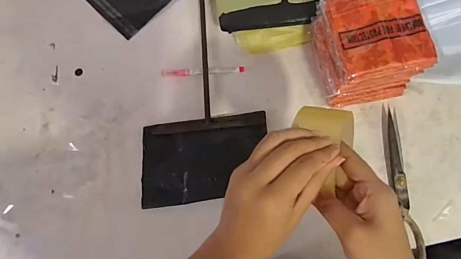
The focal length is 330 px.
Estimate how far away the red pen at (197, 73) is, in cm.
57.1
